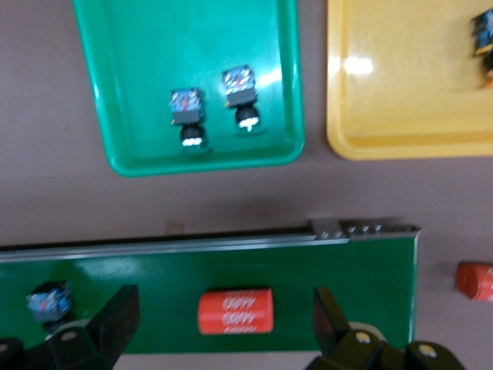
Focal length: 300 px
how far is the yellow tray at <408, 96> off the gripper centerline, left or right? Probably 8.0 in to the right.
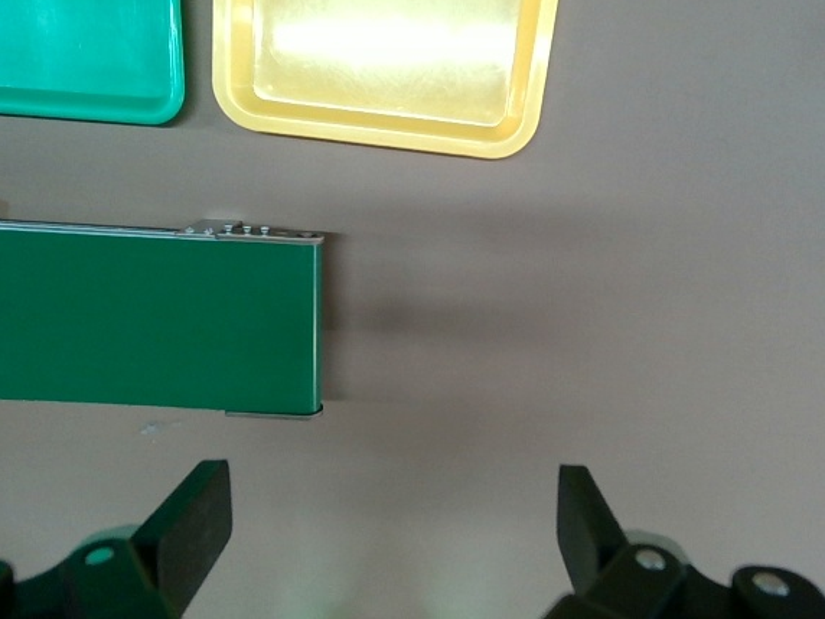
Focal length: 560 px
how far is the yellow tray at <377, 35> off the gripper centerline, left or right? Probably 1.4 in to the left.
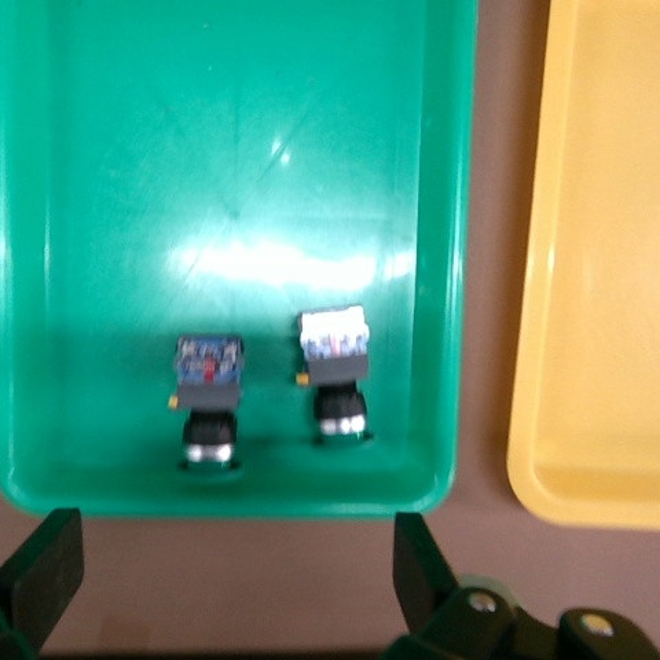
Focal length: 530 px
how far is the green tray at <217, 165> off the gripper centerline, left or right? Probably 0.9 in to the left.
